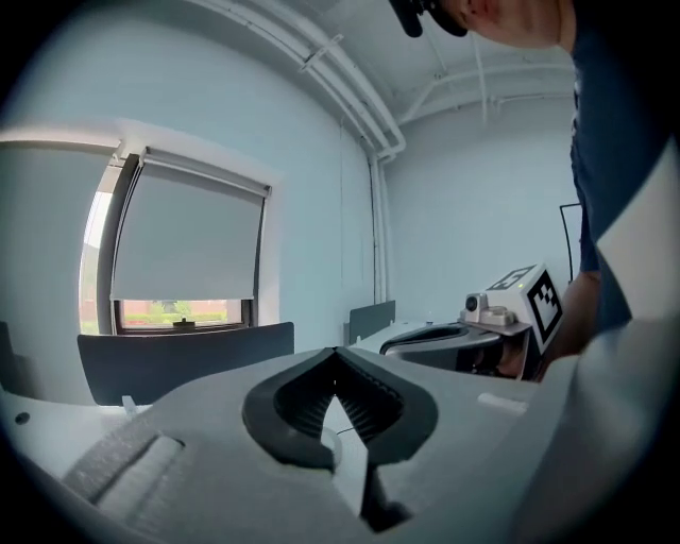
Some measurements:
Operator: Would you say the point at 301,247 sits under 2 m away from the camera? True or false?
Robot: True
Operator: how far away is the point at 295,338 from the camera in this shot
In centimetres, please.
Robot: 81.6 cm
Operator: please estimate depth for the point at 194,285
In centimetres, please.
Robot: 60.9 cm
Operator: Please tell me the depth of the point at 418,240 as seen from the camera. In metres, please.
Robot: 1.635 m
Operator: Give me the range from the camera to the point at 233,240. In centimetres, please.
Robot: 77.4 cm
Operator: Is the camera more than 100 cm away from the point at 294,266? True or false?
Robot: False
